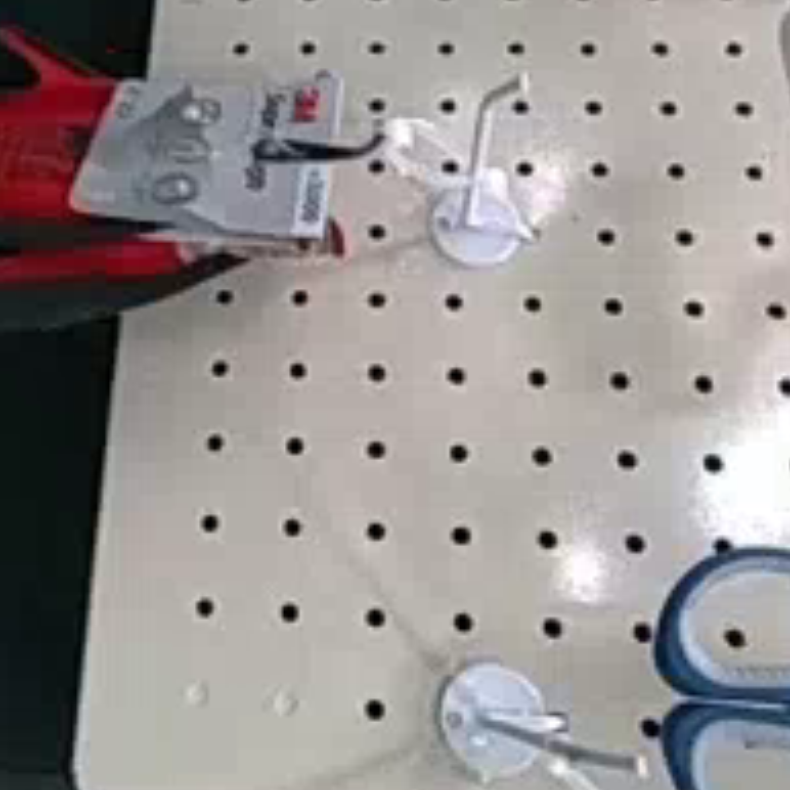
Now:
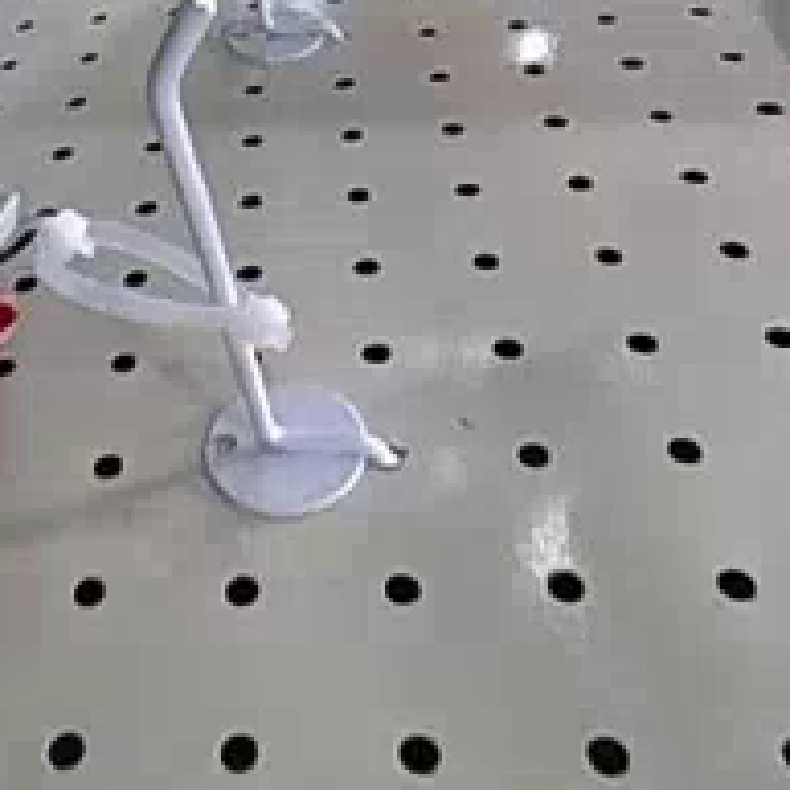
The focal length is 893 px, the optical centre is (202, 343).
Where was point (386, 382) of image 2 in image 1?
[530, 189]
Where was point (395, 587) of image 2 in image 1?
[528, 303]
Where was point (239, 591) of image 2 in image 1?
[451, 302]
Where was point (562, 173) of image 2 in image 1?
[651, 40]
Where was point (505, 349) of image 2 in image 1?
[599, 169]
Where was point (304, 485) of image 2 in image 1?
[486, 249]
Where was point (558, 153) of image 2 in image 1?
[651, 21]
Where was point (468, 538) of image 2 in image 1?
[568, 280]
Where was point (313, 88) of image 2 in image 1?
out of view
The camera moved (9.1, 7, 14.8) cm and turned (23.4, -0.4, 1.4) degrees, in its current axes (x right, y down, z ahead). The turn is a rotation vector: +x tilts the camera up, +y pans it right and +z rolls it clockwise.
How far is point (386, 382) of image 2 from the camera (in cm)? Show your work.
In image 1: (530, 189)
Lens distortion: small
Corrected for the turn = (530, 189) rotated by (-23.4, 0.4, -1.4) degrees = (542, 551)
Shift in y = 551 - 382 = 169 px
Pixels from centre = 551 - 343 = 208 px
Depth = (focal length · move down - pixels from centre · move ahead) / shift = (893 · 7 - 208 · 14.8) / 169 = (6251 - 3078.4) / 169 = 3172.6 / 169 = 18.8 cm
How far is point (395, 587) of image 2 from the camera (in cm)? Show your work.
In image 1: (528, 303)
Lens distortion: small
Corrected for the turn = (528, 303) rotated by (-23.4, 0.4, -1.4) degrees = (561, 674)
Shift in x = 561 - 395 = 166 px
Pixels from centre = 561 - 202 = 359 px
Depth = (focal length · move right - pixels from centre · move ahead) / shift = (893 · 9.1 - 359 · 14.8) / 166 = (8126.3 - 5313.2) / 166 = 2813.1 / 166 = 16.9 cm
